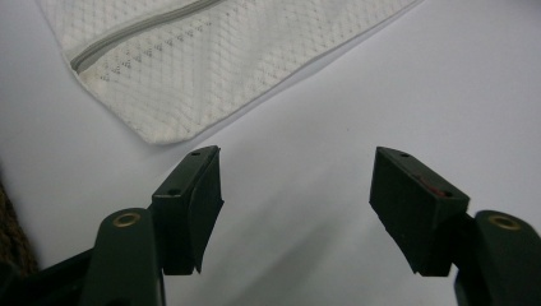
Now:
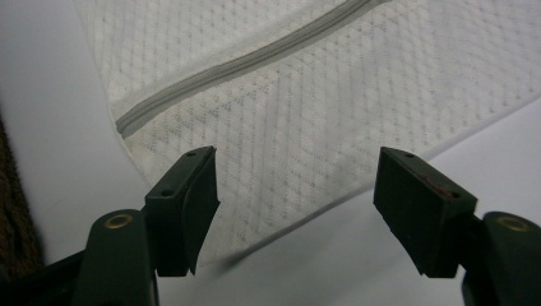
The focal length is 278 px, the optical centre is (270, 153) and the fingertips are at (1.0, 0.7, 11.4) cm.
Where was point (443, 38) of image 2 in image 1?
out of view
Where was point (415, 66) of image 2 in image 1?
[311, 1]
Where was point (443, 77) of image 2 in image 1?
[332, 4]
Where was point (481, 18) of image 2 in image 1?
out of view
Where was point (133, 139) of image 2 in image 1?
[87, 73]
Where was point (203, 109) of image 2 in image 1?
[149, 44]
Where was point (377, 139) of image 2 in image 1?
[288, 48]
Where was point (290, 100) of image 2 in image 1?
[221, 33]
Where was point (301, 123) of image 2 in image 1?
[231, 47]
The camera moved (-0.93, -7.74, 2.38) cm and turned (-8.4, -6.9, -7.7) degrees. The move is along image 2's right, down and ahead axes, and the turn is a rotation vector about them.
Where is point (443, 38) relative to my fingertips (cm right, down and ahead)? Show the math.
Same point in image 1: out of view, so can't triangulate
Estimated depth ≈ 14.0 cm
Right of the camera = (x − centre x) × depth ÷ focal length = (443 − 270) × 14.0 ÷ 278 = 8.7 cm
Down from the camera = (y − centre y) × depth ÷ focal length = (38 − 153) × 14.0 ÷ 278 = -5.8 cm
From the fingertips = (right, down, depth) − fingertips = (8.7, -5.8, 14.0) − (1.0, 0.7, 11.4) = (7.7, -6.5, 2.6) cm
Is that point where the fingertips would close? no
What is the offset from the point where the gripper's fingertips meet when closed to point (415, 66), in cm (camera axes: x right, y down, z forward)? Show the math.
Same point in image 1: (311, 1)
Lens distortion: small
Without the rotation = (311, 1) rotated by (8.4, 6.9, 7.7) degrees = (378, -53)
Shift in y = -53 − 66 = -119 px
Pixels from centre = -53 − 153 = -206 px
Depth = (focal length × move down − pixels from centre × move ahead) ÷ shift = (278 × (-7.74) − (-206) × 2.38) ÷ (-119) = (-2151.72 − (-490.28)) ÷ (-119) = -1661.44 ÷ (-119) = 14.0 cm
Right of the camera = (x − centre x) × depth ÷ focal length = (415 − 270) × 14.0 ÷ 278 = 7.3 cm
Down from the camera = (y − centre y) × depth ÷ focal length = (66 − 153) × 14.0 ÷ 278 = -4.4 cm
From the fingertips = (right, down, depth) − fingertips = (7.3, -4.4, 14.0) − (1.0, 0.7, 11.4) = (6.3, -5.1, 2.6) cm
Is that point where the fingertips would close? no
